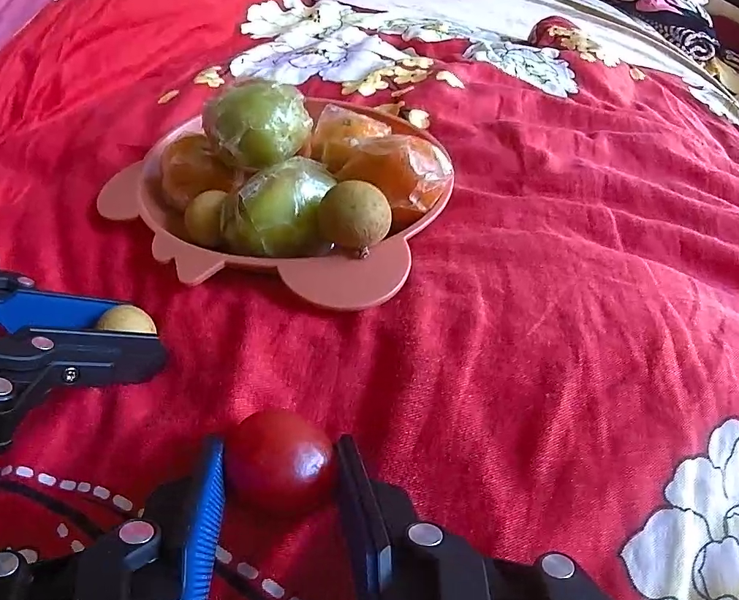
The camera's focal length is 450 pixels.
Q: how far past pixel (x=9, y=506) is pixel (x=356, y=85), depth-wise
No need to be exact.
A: 0.18 m.
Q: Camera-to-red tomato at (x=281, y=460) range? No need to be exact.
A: 0.10 m.
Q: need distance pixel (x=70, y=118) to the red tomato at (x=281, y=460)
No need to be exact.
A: 0.34 m.
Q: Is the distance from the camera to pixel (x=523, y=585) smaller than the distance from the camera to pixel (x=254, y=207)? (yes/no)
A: Yes.
